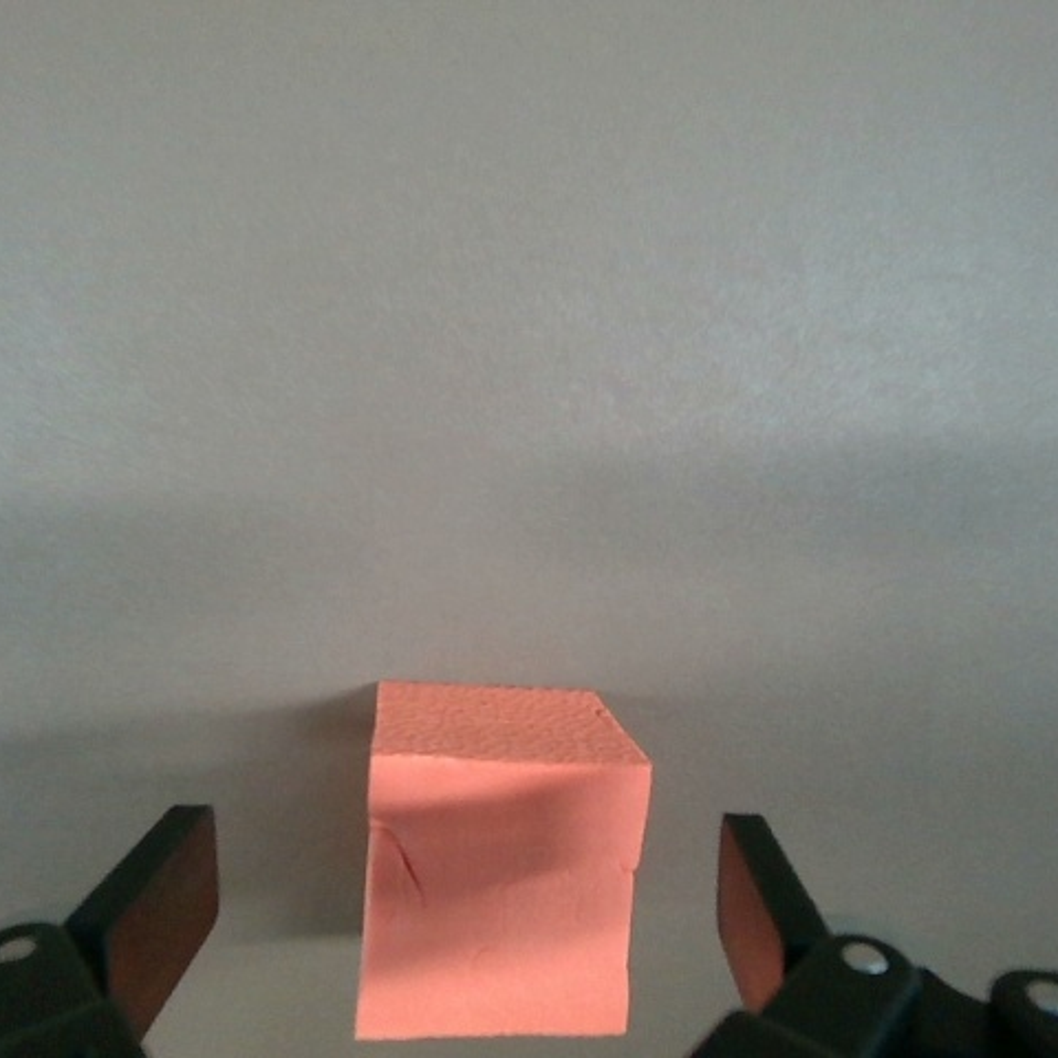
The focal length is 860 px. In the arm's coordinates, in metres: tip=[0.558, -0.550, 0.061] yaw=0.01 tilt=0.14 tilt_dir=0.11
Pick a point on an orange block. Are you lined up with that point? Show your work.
Orange block: at (505, 862)
Spot straight below the gripper: (466, 848)
Gap right in the image ~ 0.008 m
Gap up in the image ~ -0.003 m
Image right, in the arm's axes = (cos(yaw), sin(yaw)) = (cos(0.01), sin(0.01)) = (1.000, 0.010)
Image up, in the arm's axes = (-sin(yaw), cos(yaw)) = (-0.010, 1.000)
Move = gap right * image right + gap up * image up = 0.008 * (1.000, 0.010) + (-0.003) * (-0.010, 1.000) = (0.008, -0.003) m
Goal = tip + move = (0.558, -0.550) + (0.008, -0.003) = (0.566, -0.553) m
Length of the move = sqrt(0.008**2 + (-0.003)**2) = 0.009 m
Lined up (within 0.02 m)? 0.009 < 0.02, so yes
